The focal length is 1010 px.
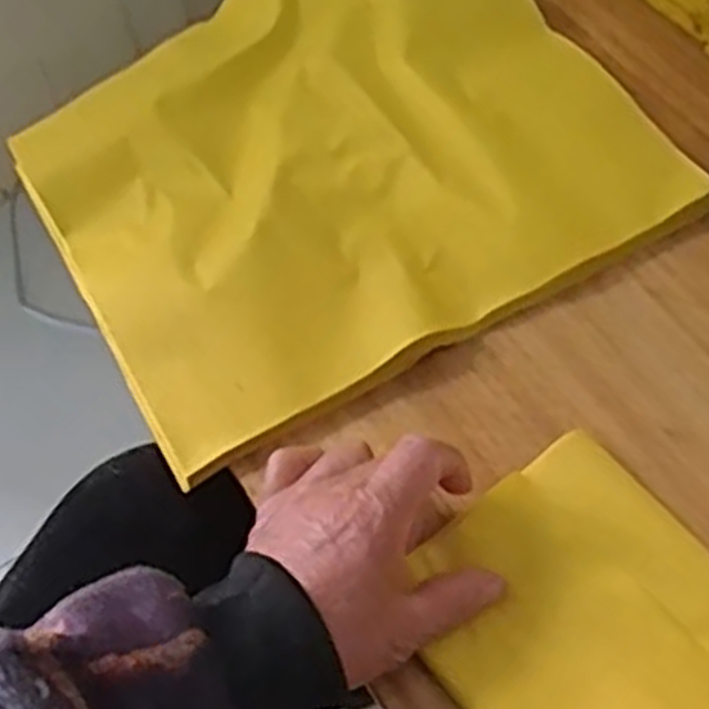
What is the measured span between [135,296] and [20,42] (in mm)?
698

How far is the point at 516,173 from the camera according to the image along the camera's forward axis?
522 mm

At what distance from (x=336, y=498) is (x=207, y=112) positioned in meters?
0.259

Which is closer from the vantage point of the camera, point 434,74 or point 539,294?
point 539,294

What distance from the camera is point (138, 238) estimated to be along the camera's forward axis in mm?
521

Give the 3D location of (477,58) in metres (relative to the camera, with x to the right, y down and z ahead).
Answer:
(0.066, -0.155, 0.559)

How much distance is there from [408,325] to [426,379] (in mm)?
27

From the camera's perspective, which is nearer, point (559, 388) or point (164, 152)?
point (559, 388)

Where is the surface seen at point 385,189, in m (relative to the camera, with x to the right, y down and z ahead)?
(0.016, -0.082, 0.525)

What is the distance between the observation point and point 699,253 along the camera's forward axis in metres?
0.500

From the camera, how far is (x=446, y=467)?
0.404m

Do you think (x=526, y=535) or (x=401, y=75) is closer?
(x=526, y=535)

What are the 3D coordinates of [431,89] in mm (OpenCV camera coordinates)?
(41, -138, 554)

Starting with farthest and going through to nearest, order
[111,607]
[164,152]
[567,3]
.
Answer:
[567,3]
[164,152]
[111,607]

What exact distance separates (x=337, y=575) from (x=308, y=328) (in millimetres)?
145

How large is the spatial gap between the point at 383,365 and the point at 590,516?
0.388 feet

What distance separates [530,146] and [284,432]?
19.8cm

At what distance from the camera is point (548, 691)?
1.250 ft

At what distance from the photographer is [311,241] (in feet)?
1.670

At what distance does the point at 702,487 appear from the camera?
1.401 feet

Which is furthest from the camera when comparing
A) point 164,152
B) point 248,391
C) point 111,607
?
point 164,152

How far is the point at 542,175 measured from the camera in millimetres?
520

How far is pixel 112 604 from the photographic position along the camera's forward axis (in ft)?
1.152
